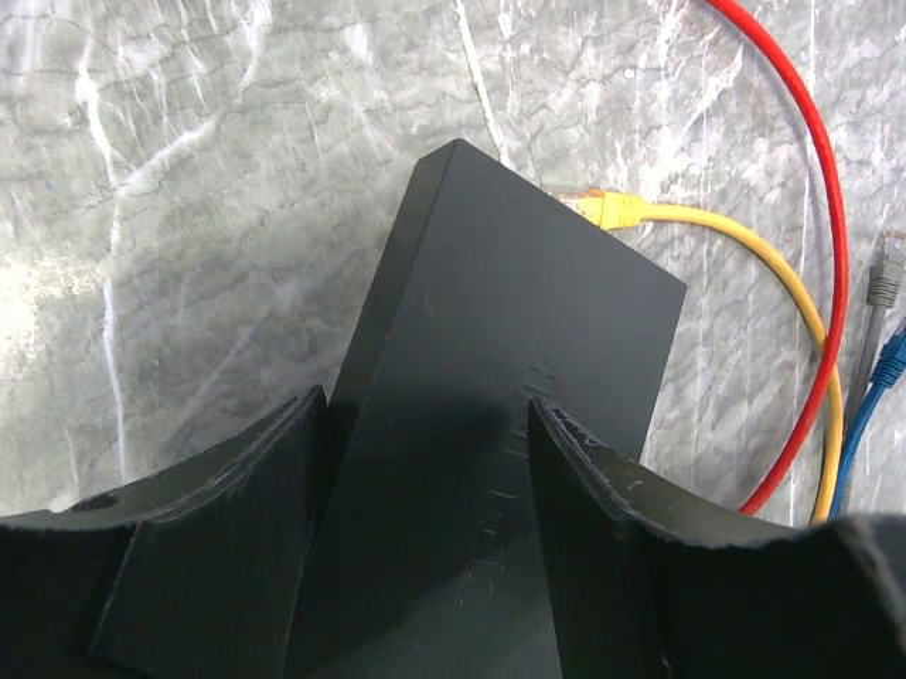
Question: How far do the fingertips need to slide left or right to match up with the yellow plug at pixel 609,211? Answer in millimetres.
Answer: Right: 62 mm

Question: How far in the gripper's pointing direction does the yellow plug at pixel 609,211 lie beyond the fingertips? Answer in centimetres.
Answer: Roughly 8.3 cm

